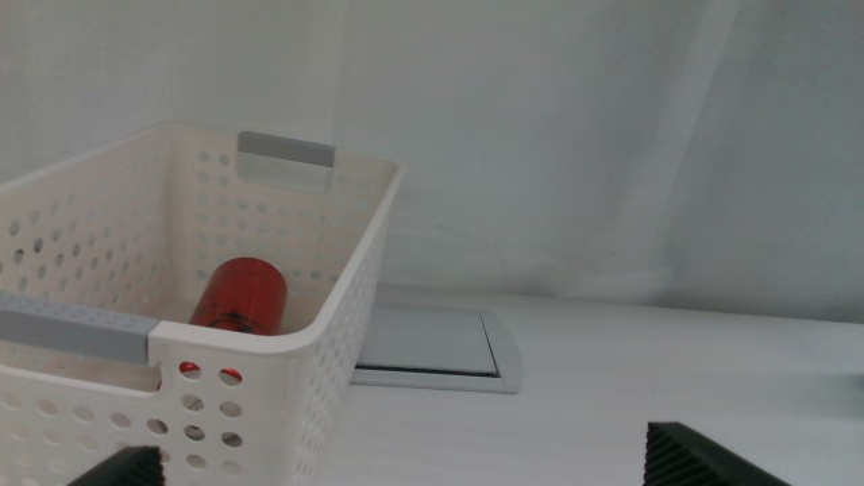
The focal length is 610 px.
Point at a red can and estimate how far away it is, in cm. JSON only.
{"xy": [240, 304], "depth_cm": 38.9}
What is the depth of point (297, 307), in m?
0.486
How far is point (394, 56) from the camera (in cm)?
47.9
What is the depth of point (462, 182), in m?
0.541
